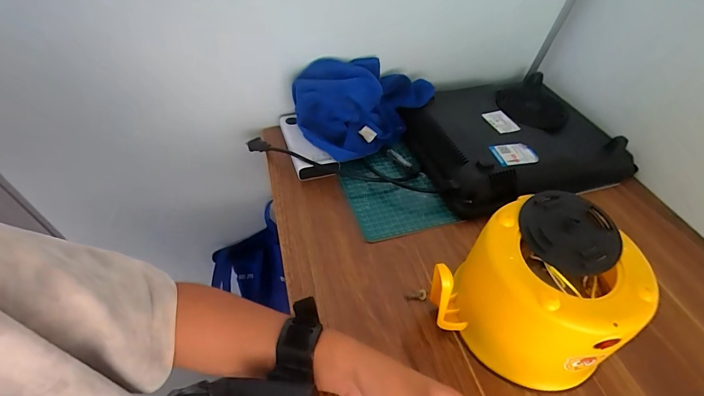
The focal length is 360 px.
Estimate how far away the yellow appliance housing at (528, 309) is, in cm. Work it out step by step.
Opposite edges: (474, 355), (617, 228)
Actual span ≈ 20.2 cm
Span in pixels = √((617 - 474)² + (355 - 228)²) = 191 px
Depth = focal length · actual span / span in pixels = 360 · 20.2 / 191 = 38.1 cm
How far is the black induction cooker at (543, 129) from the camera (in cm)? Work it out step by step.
Opposite edges: (432, 183), (625, 138)
Actual span ≈ 33.5 cm
Span in pixels = √((625 - 432)² + (183 - 138)²) = 198 px
Depth = focal length · actual span / span in pixels = 360 · 33.5 / 198 = 60.9 cm
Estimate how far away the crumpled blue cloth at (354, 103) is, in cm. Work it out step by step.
Opposite edges: (292, 93), (434, 93)
Actual span ≈ 24.2 cm
Span in pixels = 434 - 292 = 142 px
Depth = focal length · actual span / span in pixels = 360 · 24.2 / 142 = 61.4 cm
